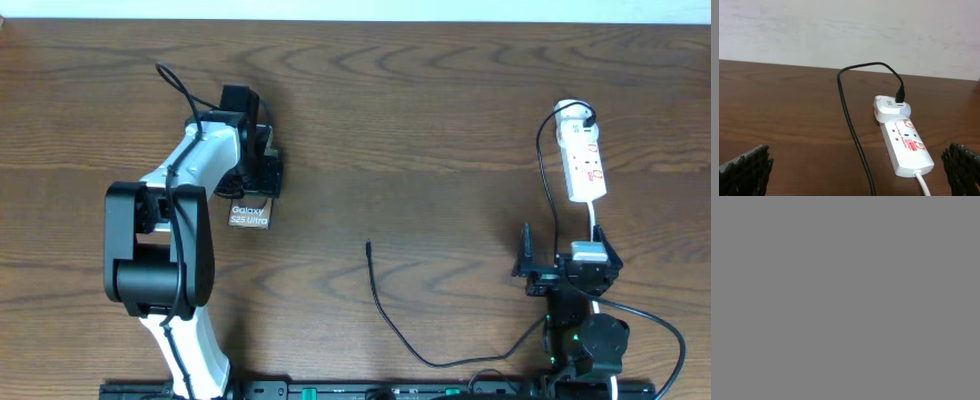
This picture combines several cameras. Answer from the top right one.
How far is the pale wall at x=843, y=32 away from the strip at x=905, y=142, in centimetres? Just about 39.7 centimetres.
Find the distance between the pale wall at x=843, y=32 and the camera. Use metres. The camera is 0.559 metres from the pale wall at x=843, y=32.
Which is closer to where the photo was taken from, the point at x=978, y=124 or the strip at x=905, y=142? The strip at x=905, y=142 is in front.
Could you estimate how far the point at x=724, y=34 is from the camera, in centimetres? Approximately 53.4 centimetres.
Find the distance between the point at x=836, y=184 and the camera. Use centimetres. About 25.4 centimetres.
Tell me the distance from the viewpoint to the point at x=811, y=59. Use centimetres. The camera is 59.9 centimetres from the point at x=811, y=59.
